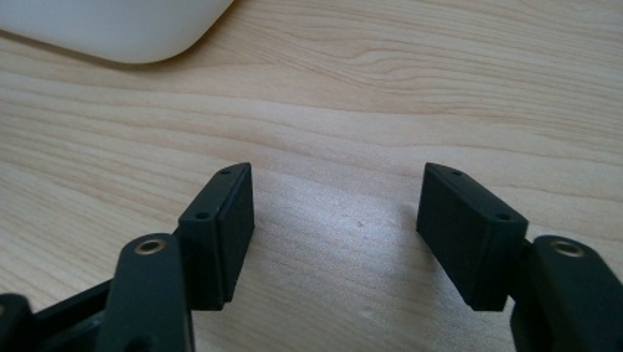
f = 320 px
the spot at pixel [445, 181] observed depth = 8.0 cm
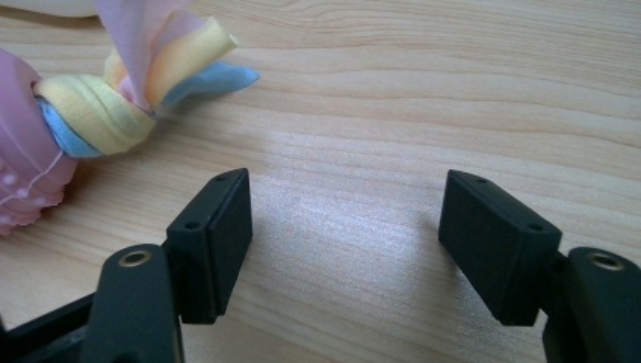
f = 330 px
the spot at pixel [286, 97] observed depth = 13.4 cm
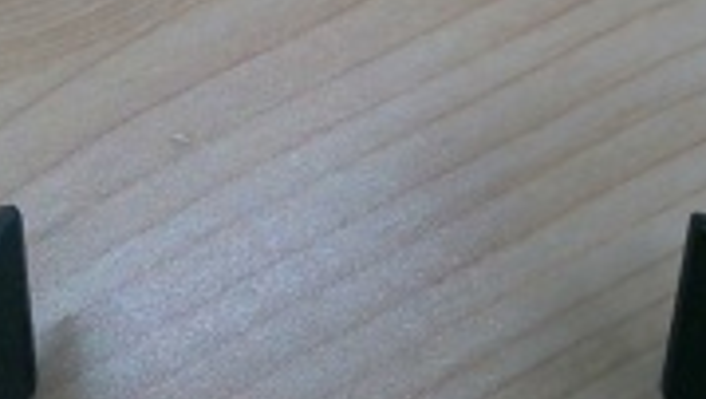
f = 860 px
the spot at pixel [337, 381] observed depth = 10.5 cm
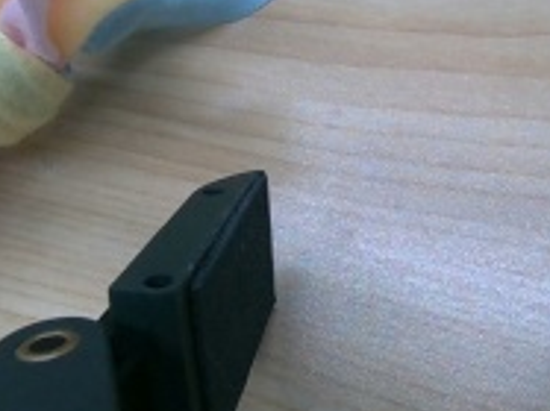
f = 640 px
the spot at pixel [133, 306] observed depth = 6.7 cm
